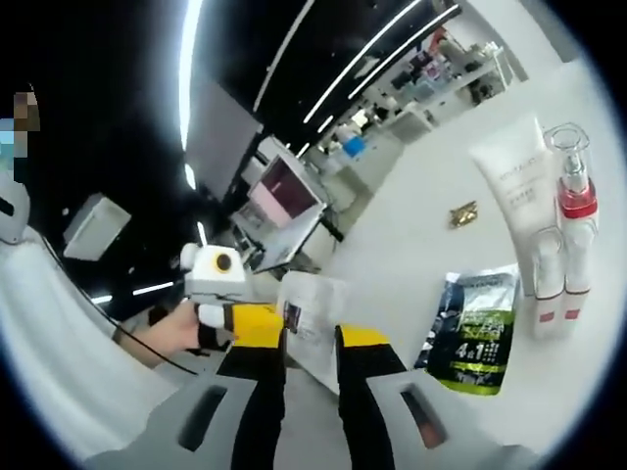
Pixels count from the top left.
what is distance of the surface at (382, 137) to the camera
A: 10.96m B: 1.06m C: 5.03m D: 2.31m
D
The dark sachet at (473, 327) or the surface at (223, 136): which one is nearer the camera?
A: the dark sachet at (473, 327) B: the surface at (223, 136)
A
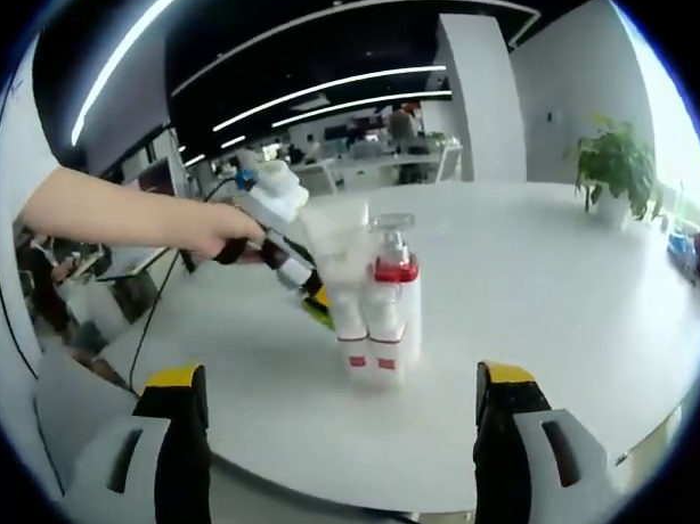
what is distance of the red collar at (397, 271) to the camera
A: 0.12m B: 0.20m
B
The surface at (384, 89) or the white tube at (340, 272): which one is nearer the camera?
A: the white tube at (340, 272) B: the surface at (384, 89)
A
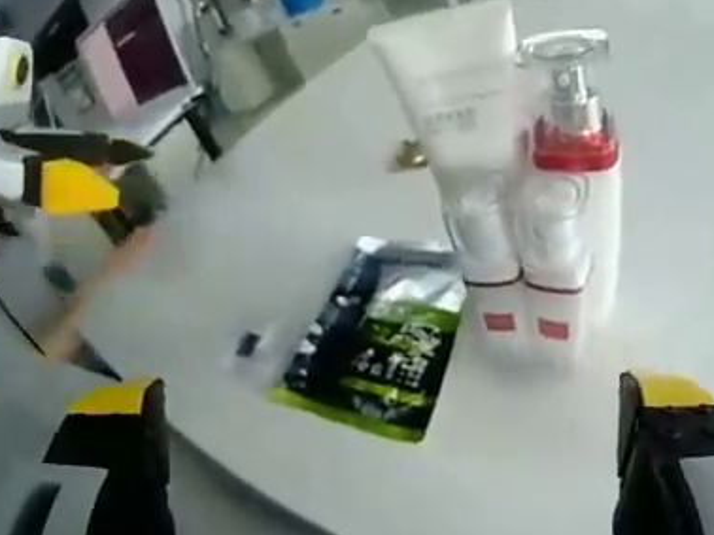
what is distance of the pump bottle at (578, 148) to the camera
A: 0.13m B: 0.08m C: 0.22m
A
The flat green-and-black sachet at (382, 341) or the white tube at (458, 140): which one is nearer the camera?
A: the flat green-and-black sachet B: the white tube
B
